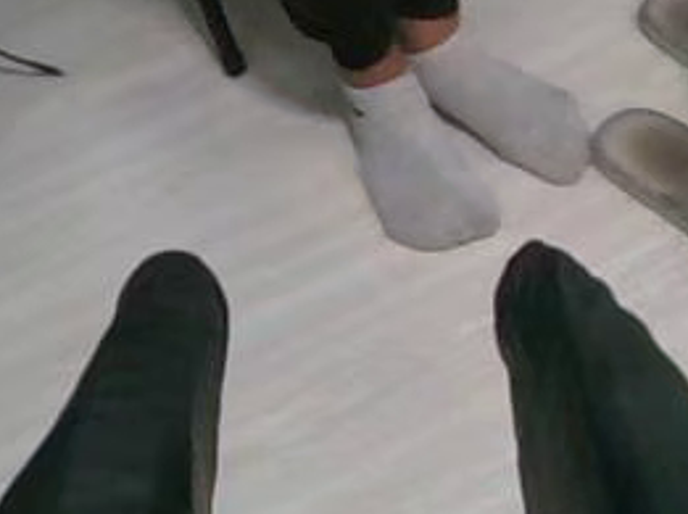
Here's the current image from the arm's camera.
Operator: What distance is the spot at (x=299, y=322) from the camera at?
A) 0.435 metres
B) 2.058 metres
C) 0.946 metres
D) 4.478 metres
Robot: C)
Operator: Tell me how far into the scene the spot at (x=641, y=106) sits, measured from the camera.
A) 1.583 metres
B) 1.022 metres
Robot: B)
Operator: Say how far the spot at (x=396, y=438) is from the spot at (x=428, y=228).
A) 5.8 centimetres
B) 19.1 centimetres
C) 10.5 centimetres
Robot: B)
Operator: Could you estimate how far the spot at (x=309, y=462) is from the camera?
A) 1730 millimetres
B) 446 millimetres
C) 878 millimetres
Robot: C)
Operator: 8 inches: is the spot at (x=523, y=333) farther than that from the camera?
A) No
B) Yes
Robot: A)
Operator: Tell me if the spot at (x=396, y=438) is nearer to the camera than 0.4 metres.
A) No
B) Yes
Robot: A)
